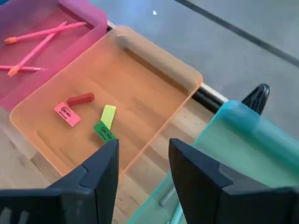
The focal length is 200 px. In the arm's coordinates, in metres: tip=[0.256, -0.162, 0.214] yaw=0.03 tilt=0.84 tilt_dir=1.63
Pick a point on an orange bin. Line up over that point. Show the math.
Orange bin: pixel (129, 81)
Spot straight below the gripper: (138, 192)
Gap right in the image ~ -0.014 m
Gap up in the image ~ 0.205 m
Image right, in the arm's axes = (cos(yaw), sin(yaw)) = (cos(0.03), sin(0.03)) = (1.000, 0.030)
Image up, in the arm's axes = (-sin(yaw), cos(yaw)) = (-0.030, 1.000)
Move = gap right * image right + gap up * image up = -0.014 * (1.000, 0.030) + 0.205 * (-0.030, 1.000) = (-0.020, 0.205) m
Goal = tip + move = (0.256, -0.162) + (-0.020, 0.205) = (0.236, 0.043) m
Distance to move = sqrt((-0.020)**2 + 0.205**2) = 0.206 m
Already lined up (within 0.02 m)? 0.206 >= 0.02, so no
